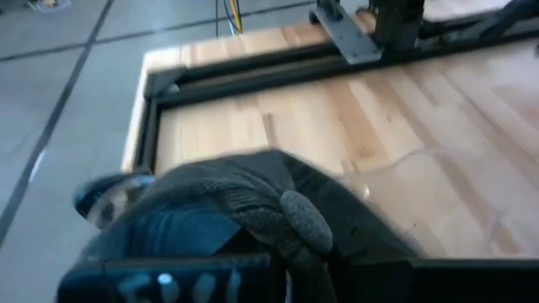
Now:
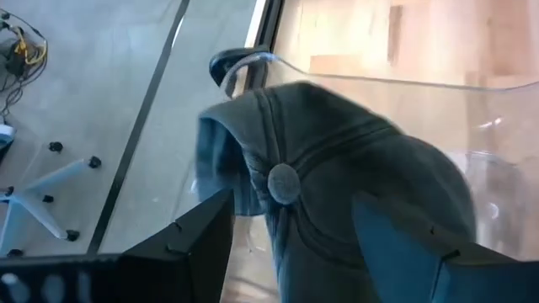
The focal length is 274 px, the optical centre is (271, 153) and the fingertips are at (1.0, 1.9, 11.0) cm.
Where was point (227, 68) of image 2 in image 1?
[98, 196]
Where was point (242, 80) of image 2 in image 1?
[122, 207]
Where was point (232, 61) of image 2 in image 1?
[103, 189]
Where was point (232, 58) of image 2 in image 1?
[103, 186]
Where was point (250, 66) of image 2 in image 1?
[129, 193]
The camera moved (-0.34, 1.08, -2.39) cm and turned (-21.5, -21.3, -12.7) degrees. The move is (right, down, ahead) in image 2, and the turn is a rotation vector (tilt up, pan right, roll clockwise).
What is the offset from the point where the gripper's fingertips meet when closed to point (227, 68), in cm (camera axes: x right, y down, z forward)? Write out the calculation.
Same point in image 1: (98, 196)
Lens distortion: small
Without the rotation = (98, 196) rotated by (21.5, 21.3, 12.7) degrees = (221, 68)
Shift in x = 221 − 227 = -6 px, too small to triangulate
Depth ≈ 33.8 cm
Right of the camera = (x − centre x) × depth / focal length = (227 − 271) × 33.8 / 274 = -5.4 cm
Down from the camera = (y − centre y) × depth / focal length = (68 − 153) × 33.8 / 274 = -10.5 cm
Offset = (right, down, depth) − fingertips = (-5.4, -10.5, 33.8) − (1.0, 1.9, 11.0) = (-6.4, -12.4, 22.8) cm
Is that point where the fingertips would close? no
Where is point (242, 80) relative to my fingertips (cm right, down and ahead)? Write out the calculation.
Same point in image 1: (122, 207)
Lens distortion: small
Without the rotation = (122, 207) rotated by (21.5, 21.3, 12.7) degrees = (239, 82)
Shift in x = 239 − 242 = -3 px, too small to triangulate
Depth ≈ 33.9 cm
Right of the camera = (x − centre x) × depth / focal length = (242 − 271) × 33.9 / 274 = -3.6 cm
Down from the camera = (y − centre y) × depth / focal length = (80 − 153) × 33.9 / 274 = -9.0 cm
Offset = (right, down, depth) − fingertips = (-3.6, -9.0, 33.9) − (1.0, 1.9, 11.0) = (-4.6, -10.9, 22.9) cm
Is that point where the fingertips would close? no
